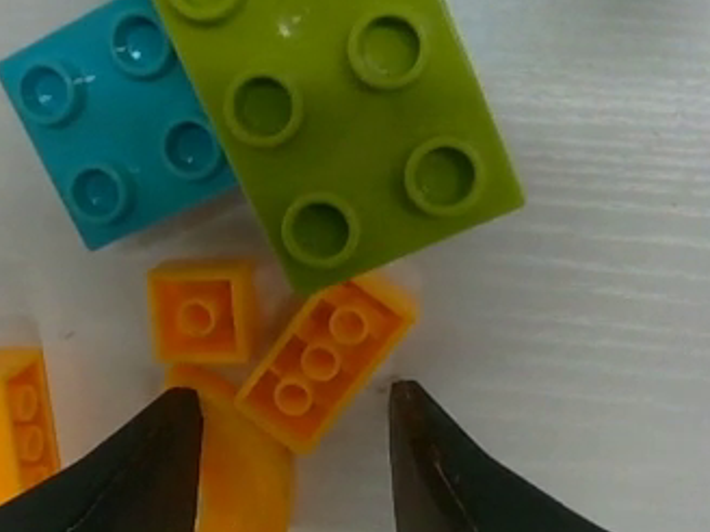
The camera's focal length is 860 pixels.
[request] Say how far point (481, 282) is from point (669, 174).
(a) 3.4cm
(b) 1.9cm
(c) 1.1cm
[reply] (a)
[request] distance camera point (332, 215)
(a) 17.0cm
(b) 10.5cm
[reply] (b)
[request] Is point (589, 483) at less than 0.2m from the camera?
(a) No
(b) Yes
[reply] (b)
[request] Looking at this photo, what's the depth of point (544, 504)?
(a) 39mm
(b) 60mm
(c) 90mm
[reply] (c)
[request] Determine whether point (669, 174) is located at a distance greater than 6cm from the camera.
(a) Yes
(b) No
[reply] (a)
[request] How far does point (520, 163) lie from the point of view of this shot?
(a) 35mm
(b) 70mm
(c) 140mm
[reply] (c)
